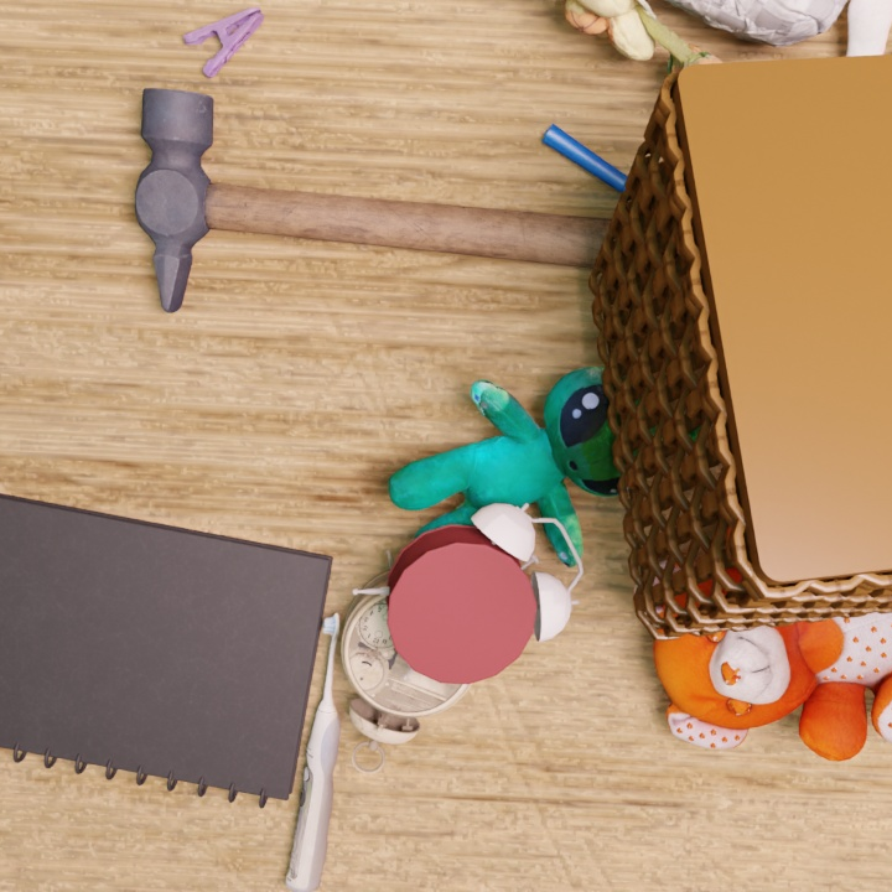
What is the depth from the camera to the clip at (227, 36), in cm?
68.0
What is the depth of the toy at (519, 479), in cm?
68.2
